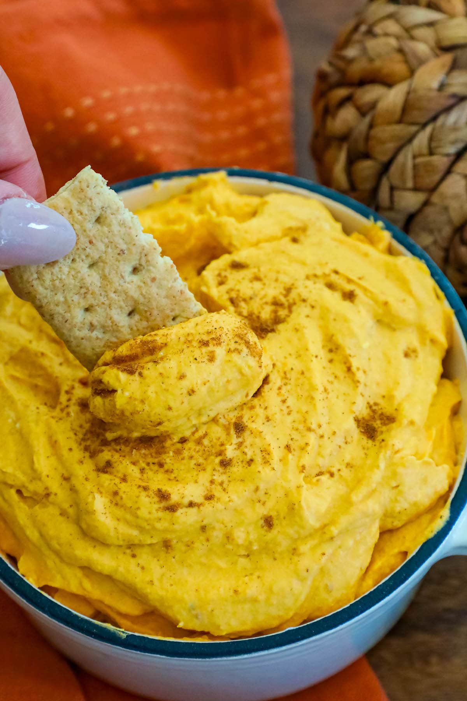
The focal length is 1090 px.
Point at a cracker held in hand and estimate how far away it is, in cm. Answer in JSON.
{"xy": [104, 275], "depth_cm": 27.5}
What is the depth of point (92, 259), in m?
0.271
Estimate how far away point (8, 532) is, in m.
0.283
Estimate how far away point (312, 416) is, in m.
0.279
